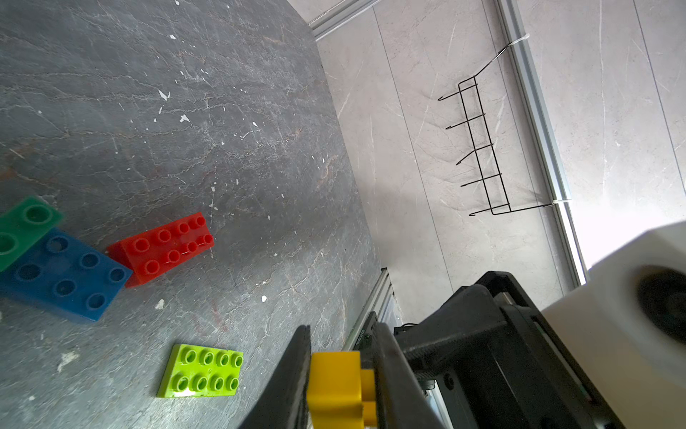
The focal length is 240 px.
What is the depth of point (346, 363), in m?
0.083
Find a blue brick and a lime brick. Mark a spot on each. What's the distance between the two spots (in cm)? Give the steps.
Blue brick: pixel (63, 277), depth ≈ 13.3 cm
Lime brick: pixel (203, 370), depth ≈ 19.5 cm
Gap in the image plane ≈ 9.8 cm
Depth gap = 19.5 − 13.3 = 6.2 cm
Straight-line distance = √(gap in the image plane² + depth gap²) = √(9.8² + 6.2²) = 11.6 cm
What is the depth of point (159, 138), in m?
0.219
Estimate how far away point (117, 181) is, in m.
0.182
